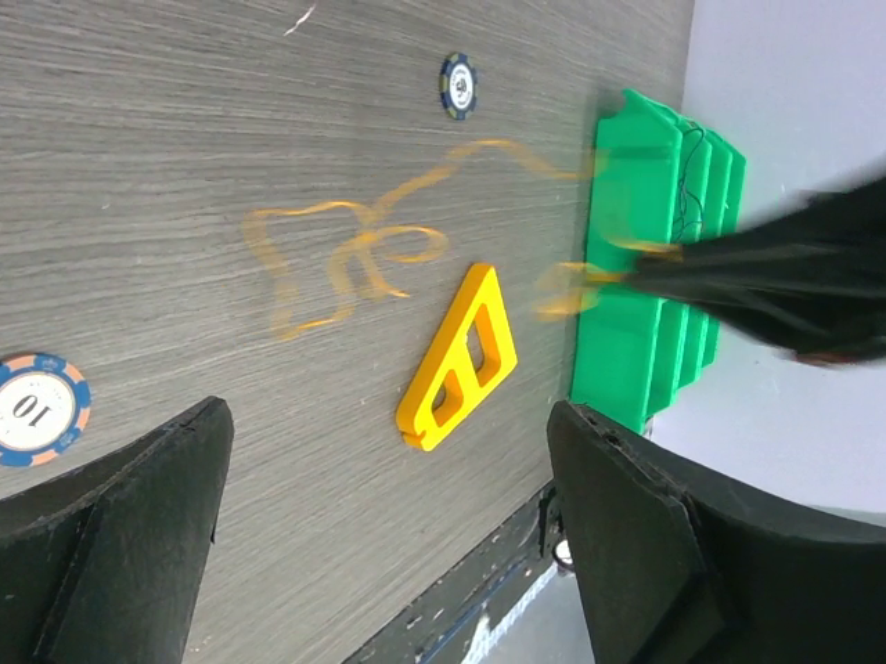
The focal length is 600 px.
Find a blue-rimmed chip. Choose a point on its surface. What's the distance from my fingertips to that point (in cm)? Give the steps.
Where the fingertips would meet: at (396, 407), depth ≈ 14.9 cm
Blue-rimmed chip: at (28, 401), depth ≈ 20.6 cm
Ahead = object depth - fingertip depth = 20.6 - 14.9 = 5.7 cm
Right of the fingertips ≈ -12.9 cm
Down from the fingertips ≈ 0.5 cm
Straight-line distance = √(ahead² + right² + down²) = √(5.7² + (-12.9)² + 0.5²) = 14.1 cm
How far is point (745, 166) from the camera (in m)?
0.80
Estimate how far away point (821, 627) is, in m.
0.06
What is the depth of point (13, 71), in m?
0.19
